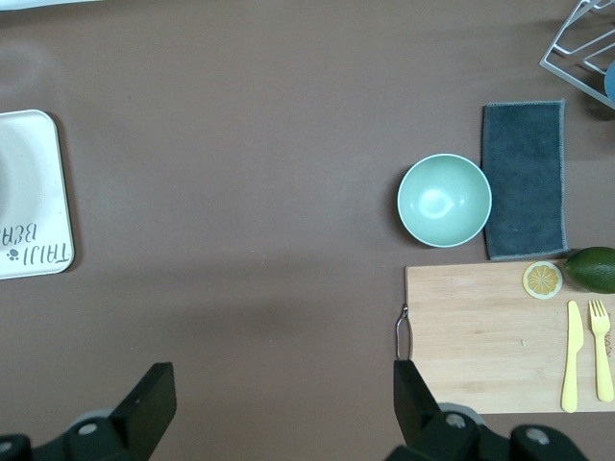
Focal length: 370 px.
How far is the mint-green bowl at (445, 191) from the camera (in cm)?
53.3
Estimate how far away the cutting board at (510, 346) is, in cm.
57.5
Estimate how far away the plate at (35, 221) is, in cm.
59.9
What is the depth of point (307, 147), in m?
0.58
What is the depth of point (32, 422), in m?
0.62
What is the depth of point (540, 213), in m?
0.57
